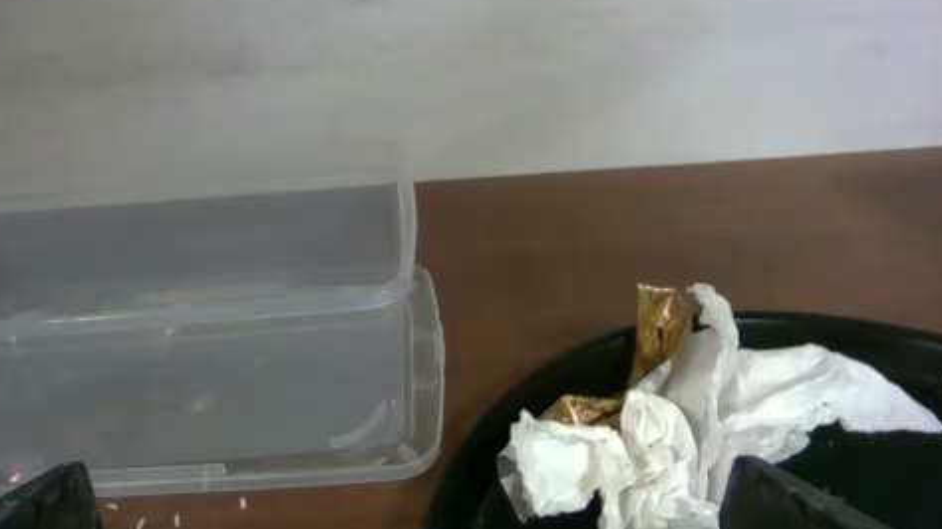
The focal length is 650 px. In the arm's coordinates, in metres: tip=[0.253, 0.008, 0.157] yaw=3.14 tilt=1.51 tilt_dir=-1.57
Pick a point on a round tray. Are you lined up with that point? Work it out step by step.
Round tray: pixel (909, 484)
Spot straight below the gripper: below the picture
Gap right in the picture ≈ 0.210 m
Gap up in the picture ≈ 0.133 m
Picture right, in the arm's axes = (cos(yaw), sin(yaw)) = (cos(3.14), sin(3.14)) = (-1.000, 0.002)
Picture up, in the arm's axes = (-sin(yaw), cos(yaw)) = (-0.002, -1.000)
Move = gap right × picture right + gap up × picture up = 0.210 × (-1.000, 0.002) + 0.133 × (-0.002, -1.000) = (-0.210, -0.133) m
Target = tip + move = (0.253, 0.008) + (-0.210, -0.133) = (0.043, -0.125) m
Distance to move = √((-0.210)² + (-0.133)²) = 0.249 m
Lined up (within 0.02 m)? 0.249 ≥ 0.02, so no
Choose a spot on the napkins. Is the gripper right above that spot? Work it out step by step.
Napkins: pixel (672, 426)
Spot straight below the gripper: below the picture
Gap right in the picture ≈ 0.103 m
Gap up in the picture ≈ 0.141 m
Picture right, in the arm's axes = (cos(yaw), sin(yaw)) = (cos(3.14), sin(3.14)) = (-1.000, 0.002)
Picture up, in the arm's axes = (-sin(yaw), cos(yaw)) = (-0.002, -1.000)
Move = gap right × picture right + gap up × picture up = 0.103 × (-1.000, 0.002) + 0.141 × (-0.002, -1.000) = (-0.103, -0.141) m
Target = tip + move = (0.253, 0.008) + (-0.103, -0.141) = (0.150, -0.133) m
Distance to move = √((-0.103)² + (-0.141)²) = 0.175 m
Lined up (within 0.02 m)? 0.175 ≥ 0.02, so no
